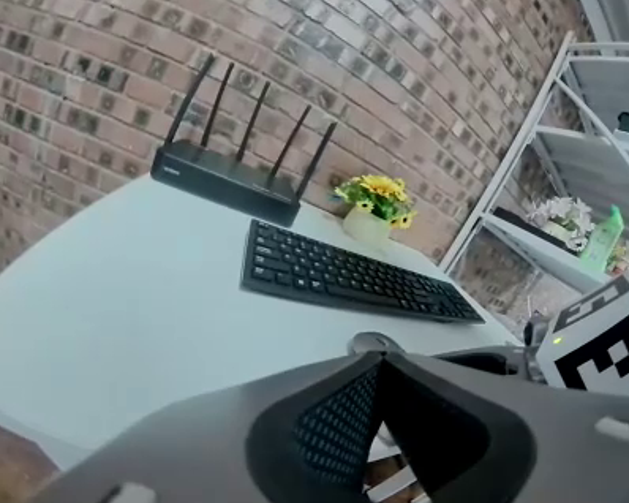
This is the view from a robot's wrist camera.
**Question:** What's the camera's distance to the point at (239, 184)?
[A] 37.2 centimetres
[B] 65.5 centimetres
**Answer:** [A] 37.2 centimetres

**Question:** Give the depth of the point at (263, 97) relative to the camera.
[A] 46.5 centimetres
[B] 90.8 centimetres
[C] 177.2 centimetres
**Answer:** [A] 46.5 centimetres

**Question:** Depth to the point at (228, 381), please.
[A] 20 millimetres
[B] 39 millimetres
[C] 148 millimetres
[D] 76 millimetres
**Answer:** [C] 148 millimetres

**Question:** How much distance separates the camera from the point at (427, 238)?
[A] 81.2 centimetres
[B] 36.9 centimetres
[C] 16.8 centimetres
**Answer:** [A] 81.2 centimetres

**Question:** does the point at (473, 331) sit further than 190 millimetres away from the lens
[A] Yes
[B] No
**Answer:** [A] Yes

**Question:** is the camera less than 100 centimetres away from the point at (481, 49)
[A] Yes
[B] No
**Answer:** [A] Yes

